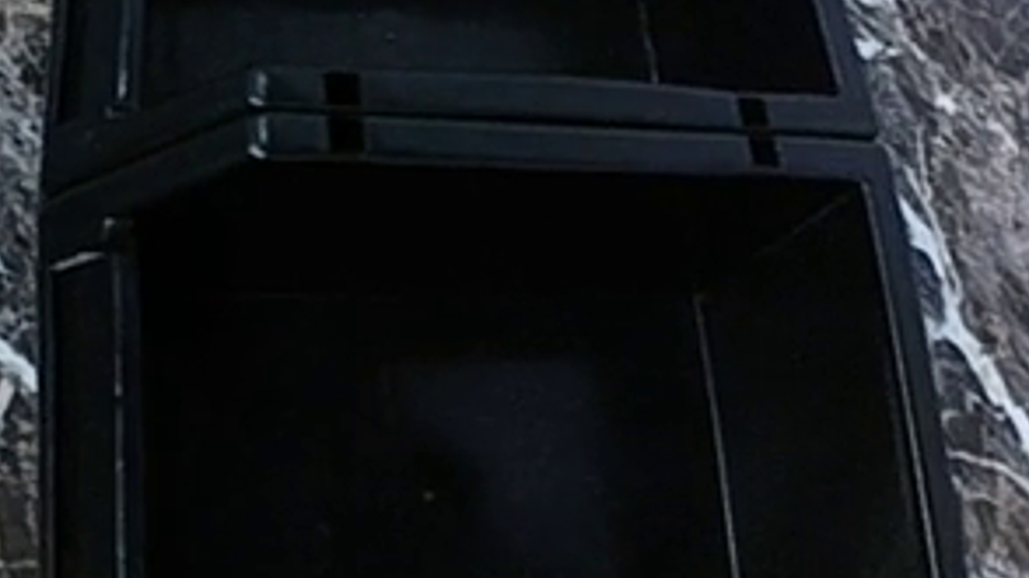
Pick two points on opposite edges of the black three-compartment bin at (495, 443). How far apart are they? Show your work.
Physical size ~ 18.1 cm
Opposite edges: (50, 108), (869, 108)
Size in the image = 869 - 50 = 819 px
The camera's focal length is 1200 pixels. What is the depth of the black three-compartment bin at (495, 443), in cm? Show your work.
Depth = focal length * physical size / size in the image = 1200 * 18.1 / 819 = 26.5 cm
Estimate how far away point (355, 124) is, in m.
0.219
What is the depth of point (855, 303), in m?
0.246
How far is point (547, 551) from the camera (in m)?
0.275
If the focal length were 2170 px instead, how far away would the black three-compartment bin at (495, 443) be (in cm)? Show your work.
Depth = focal length * physical size / size in the image = 2170 * 18.1 / 819 = 48.0 cm
